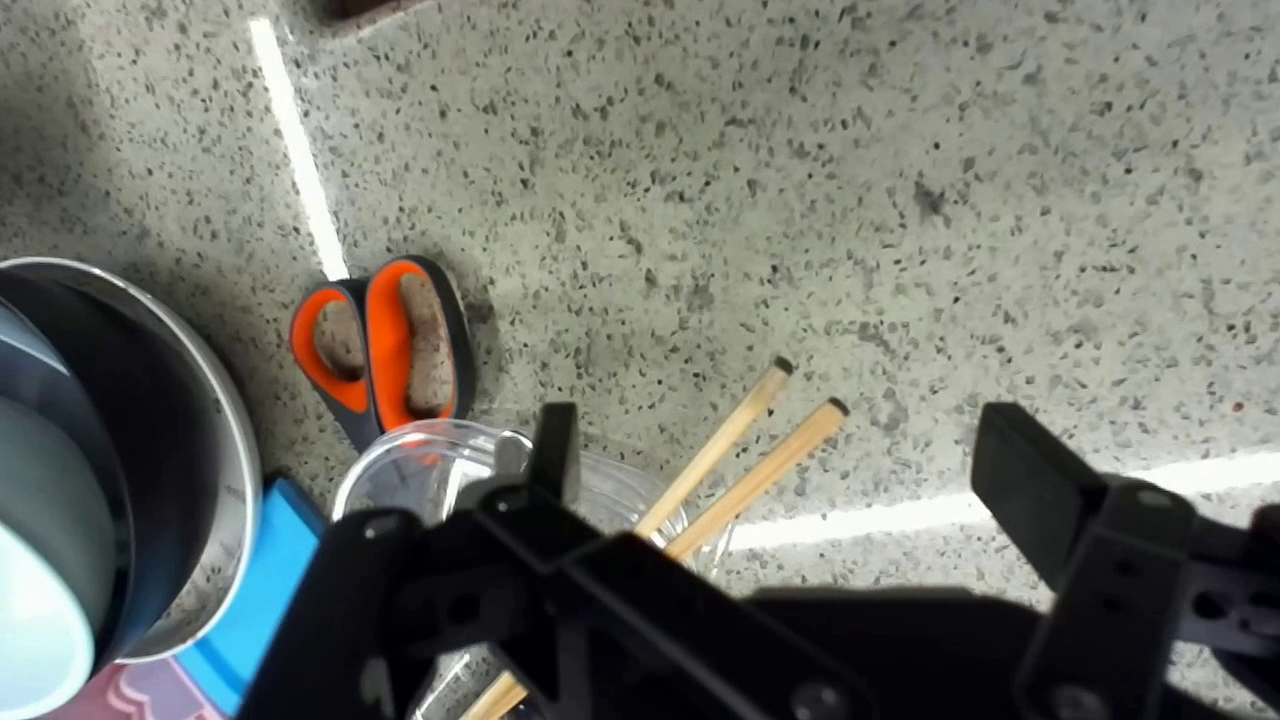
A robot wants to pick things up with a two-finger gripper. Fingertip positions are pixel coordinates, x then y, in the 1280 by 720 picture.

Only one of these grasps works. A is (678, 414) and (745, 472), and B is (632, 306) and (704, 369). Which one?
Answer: A

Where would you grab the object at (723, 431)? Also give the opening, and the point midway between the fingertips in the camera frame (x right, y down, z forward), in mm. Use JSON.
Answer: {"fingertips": [[682, 402], [756, 463]], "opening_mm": 28, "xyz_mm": [22, 21, 216]}

